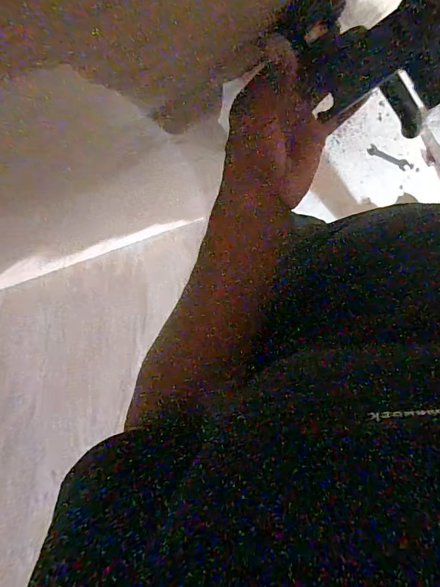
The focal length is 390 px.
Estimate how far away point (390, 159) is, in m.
1.314
